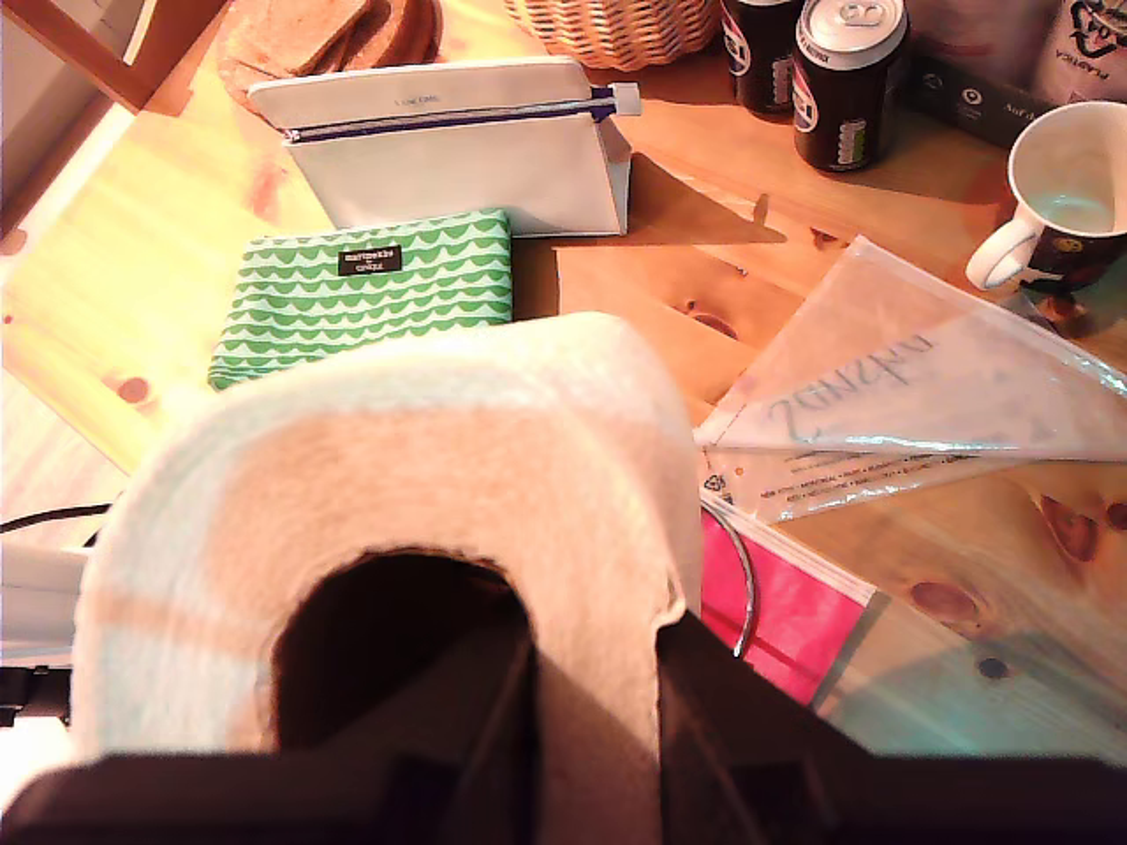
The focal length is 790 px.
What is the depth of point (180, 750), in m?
0.107
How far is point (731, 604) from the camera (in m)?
0.476
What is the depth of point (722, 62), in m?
0.598
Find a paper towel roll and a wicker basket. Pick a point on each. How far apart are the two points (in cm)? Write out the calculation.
Paper towel roll: at (525, 448), depth ≈ 10.3 cm
Wicker basket: at (608, 34), depth ≈ 55.6 cm
Difference across the image ≈ 27.7 cm
Depth difference = 55.6 - 10.3 = 45.3 cm
Straight-line distance = √(difference across the image² + depth difference²) = √(27.7² + 45.3²) = 53.1 cm
